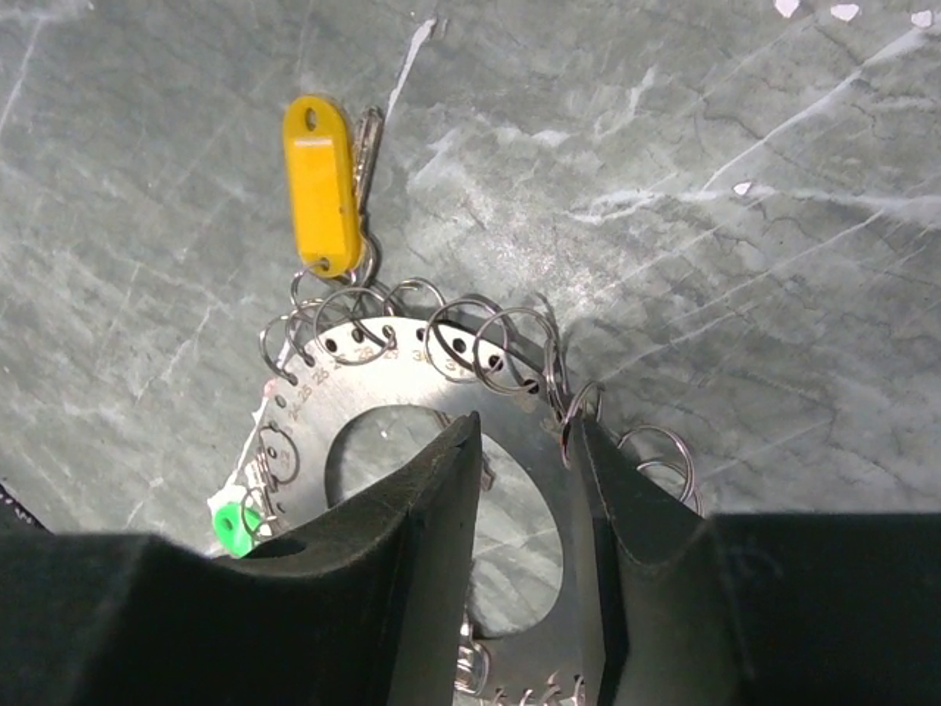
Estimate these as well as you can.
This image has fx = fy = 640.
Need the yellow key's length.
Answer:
48 mm.
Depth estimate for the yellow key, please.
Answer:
170 mm.
